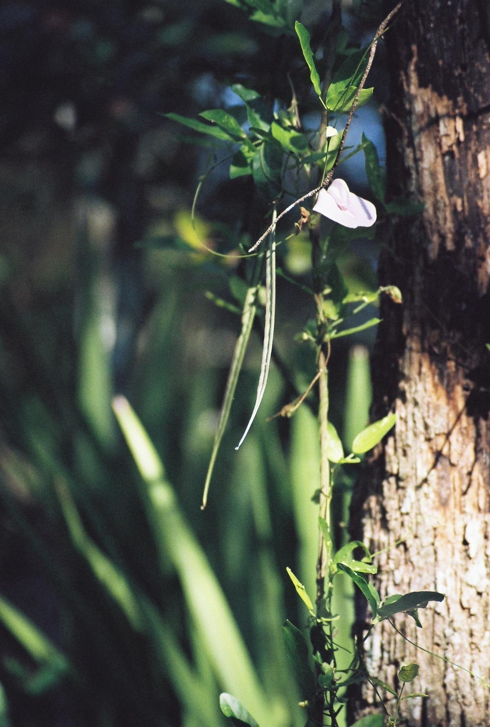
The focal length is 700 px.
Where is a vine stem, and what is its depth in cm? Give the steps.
Pixel: (323, 478)
Endpoints: (316, 613), (323, 351)
Size in the image = sqrt((323 - 316)**2 + (613 - 351)**2) = 262 px
Real size ~ 14.4 cm
Distance = focal length * real size / size in the image = 700 * 14.4 / 262 = 38.5 cm
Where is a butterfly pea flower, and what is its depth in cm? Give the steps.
Pixel: (345, 206)
Endpoints: (318, 193), (375, 220)
Size in the image = sqrt((375 - 318)**2 + (220 - 193)**2) = 63 px
Real size ~ 3.2 cm
Distance = focal length * real size / size in the image = 700 * 3.2 / 63 = 35.6 cm
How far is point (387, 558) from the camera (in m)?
0.401
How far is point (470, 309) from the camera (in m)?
0.387
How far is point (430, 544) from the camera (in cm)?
38.8
